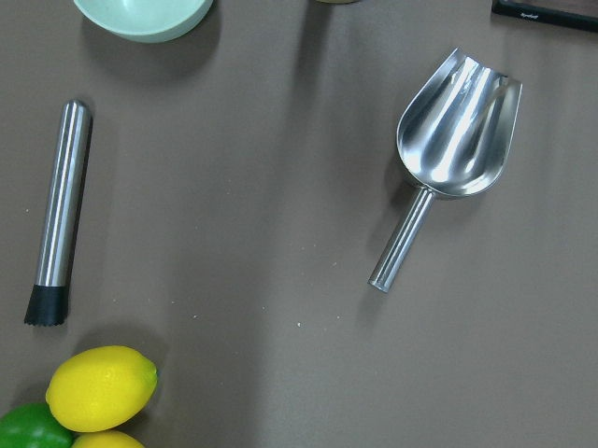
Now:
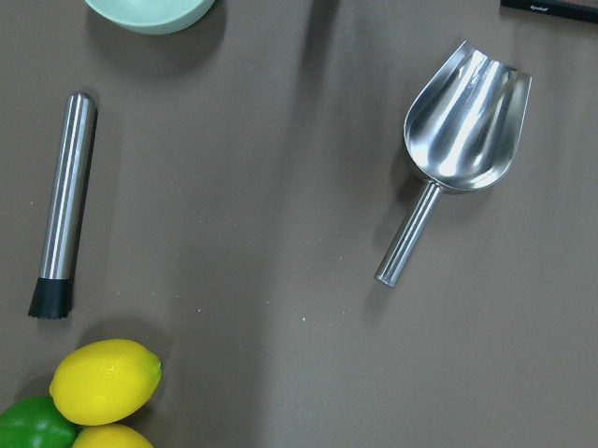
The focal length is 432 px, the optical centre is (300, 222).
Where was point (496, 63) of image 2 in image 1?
[487, 70]
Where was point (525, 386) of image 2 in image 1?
[519, 390]
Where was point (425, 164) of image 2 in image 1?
[418, 170]
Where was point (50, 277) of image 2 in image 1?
[46, 284]
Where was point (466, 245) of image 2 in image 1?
[459, 250]
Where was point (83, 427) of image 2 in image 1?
[79, 434]
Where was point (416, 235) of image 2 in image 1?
[409, 241]
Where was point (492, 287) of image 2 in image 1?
[486, 292]
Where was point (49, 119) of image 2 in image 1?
[44, 126]
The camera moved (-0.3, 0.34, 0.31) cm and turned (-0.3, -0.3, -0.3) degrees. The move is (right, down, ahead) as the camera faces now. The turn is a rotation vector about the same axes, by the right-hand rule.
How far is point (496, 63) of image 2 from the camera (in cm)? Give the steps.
In image 1: (487, 70)
Lens distortion: small
Without the rotation = (487, 70) rotated by (0.3, 0.3, 0.3) degrees = (491, 68)
Disparity in x = 491 - 496 = -5 px, too small to triangulate
Estimated depth ~ 40.2 cm
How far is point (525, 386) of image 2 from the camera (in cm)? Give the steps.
In image 1: (519, 390)
Lens distortion: small
Without the rotation = (519, 390) rotated by (0.3, 0.3, 0.3) degrees = (521, 389)
Disparity in x = 521 - 525 = -4 px, too small to triangulate
Estimated depth ~ 39.2 cm
